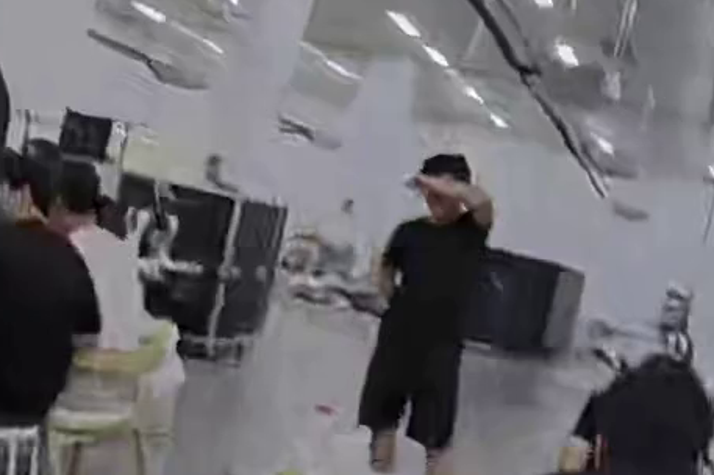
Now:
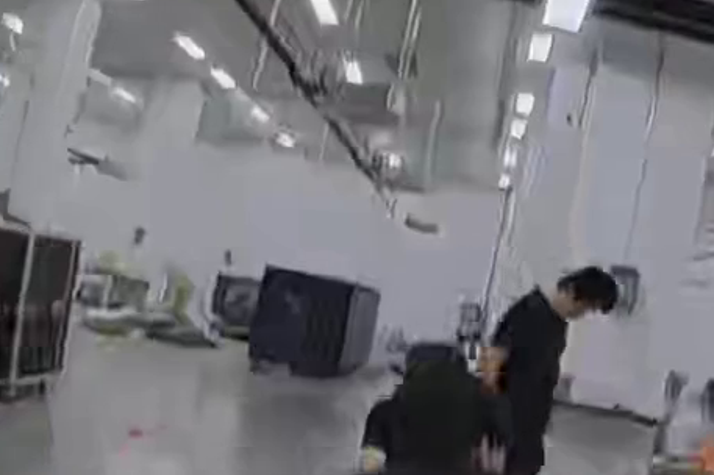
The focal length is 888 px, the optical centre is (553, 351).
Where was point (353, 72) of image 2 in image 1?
[568, 54]
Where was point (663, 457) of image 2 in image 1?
out of view
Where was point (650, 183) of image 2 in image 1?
out of view
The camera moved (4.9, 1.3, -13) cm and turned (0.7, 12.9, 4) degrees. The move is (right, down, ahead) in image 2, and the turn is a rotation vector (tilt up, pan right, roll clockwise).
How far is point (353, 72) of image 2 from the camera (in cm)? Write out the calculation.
In image 1: (568, 54)
Lens distortion: too large to triangulate
Depth by eye ≈ 735.6 cm
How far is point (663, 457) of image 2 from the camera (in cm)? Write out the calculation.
In image 1: out of view, so can't triangulate
Depth by eye ≈ 674.0 cm
